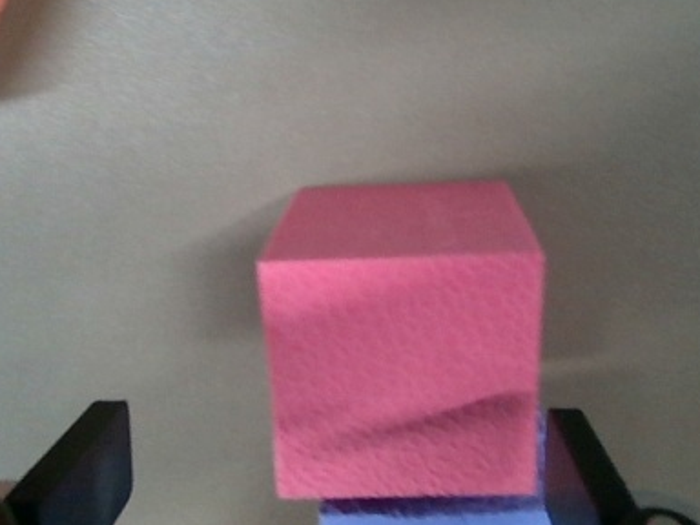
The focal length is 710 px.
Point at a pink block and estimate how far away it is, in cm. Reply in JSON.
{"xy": [403, 288], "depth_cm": 15.1}
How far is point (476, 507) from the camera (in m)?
0.169
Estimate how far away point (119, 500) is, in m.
0.146
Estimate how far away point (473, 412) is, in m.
0.158
